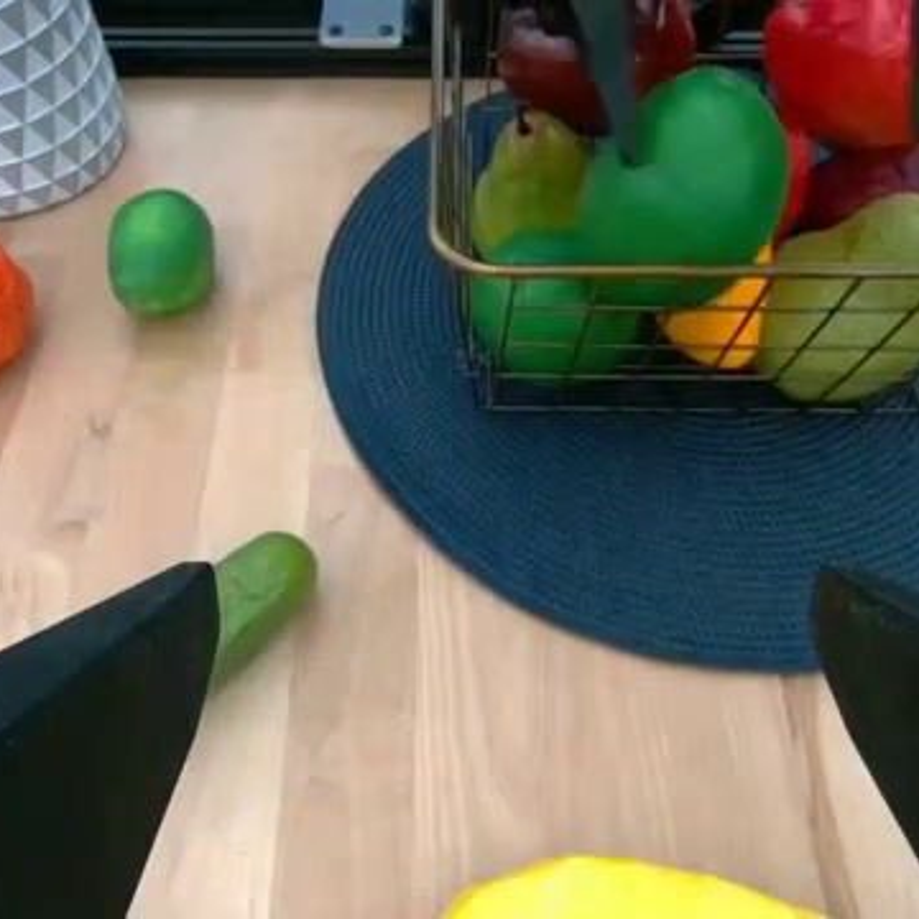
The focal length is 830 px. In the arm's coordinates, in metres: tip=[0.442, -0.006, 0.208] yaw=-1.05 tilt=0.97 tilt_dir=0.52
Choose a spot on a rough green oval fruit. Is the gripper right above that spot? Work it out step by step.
Rough green oval fruit: pixel (560, 328)
Going straight down, the gripper lands at: (464, 883)
Error right in the picture ≈ 0.037 m
Error up in the picture ≈ 0.176 m
Picture right, in the arm's axes = (cos(yaw), sin(yaw)) = (cos(-1.05), sin(-1.05)) = (0.498, -0.867)
Picture up, in the arm's axes = (-sin(yaw), cos(yaw)) = (0.867, 0.498)
Move = error right * picture right + error up * picture up = 0.037 * (0.498, -0.867) + 0.176 * (0.867, 0.498) = (0.171, 0.056) m
Target = tip + move = (0.442, -0.006) + (0.171, 0.056) = (0.613, 0.050) m
Distance to move = sqrt(0.171^2 + 0.056^2) = 0.180 m
Lined up (within 0.02 m)? 0.180 >= 0.02, so no
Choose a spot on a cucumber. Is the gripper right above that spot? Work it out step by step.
Cucumber: pixel (269, 570)
Going straight down, the gripper lands at: (464, 883)
Error right in the picture ≈ -0.071 m
Error up in the picture ≈ 0.098 m
Picture right, in the arm's axes = (cos(yaw), sin(yaw)) = (cos(-1.05), sin(-1.05)) = (0.498, -0.867)
Picture up, in the arm's axes = (-sin(yaw), cos(yaw)) = (0.867, 0.498)
Move = error right * picture right + error up * picture up = -0.071 * (0.498, -0.867) + 0.098 * (0.867, 0.498) = (0.050, 0.110) m
Target = tip + move = (0.442, -0.006) + (0.050, 0.110) = (0.492, 0.104) m
Distance to move = sqrt(0.050^2 + 0.110^2) = 0.121 m
Lined up (within 0.02 m)? 0.121 >= 0.02, so no
